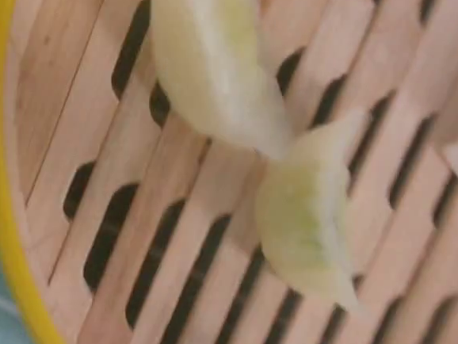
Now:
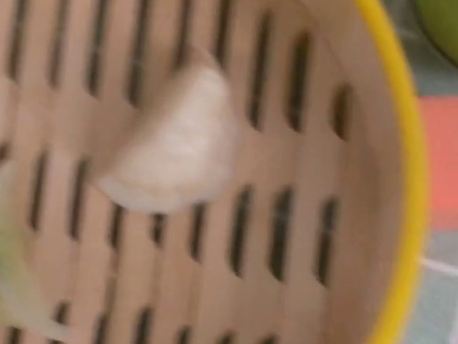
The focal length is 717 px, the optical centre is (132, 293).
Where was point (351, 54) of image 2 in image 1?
out of view
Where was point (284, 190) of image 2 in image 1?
out of view
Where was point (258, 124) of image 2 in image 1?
out of view
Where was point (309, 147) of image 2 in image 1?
out of view
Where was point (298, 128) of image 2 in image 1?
out of view
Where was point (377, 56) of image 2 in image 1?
out of view
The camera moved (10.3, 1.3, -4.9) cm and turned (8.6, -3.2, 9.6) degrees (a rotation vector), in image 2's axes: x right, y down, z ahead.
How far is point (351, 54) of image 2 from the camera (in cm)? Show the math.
In image 1: out of view, so can't triangulate
Estimated depth: about 21.6 cm
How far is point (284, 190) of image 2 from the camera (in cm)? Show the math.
In image 1: out of view, so can't triangulate
Estimated depth: about 23.5 cm
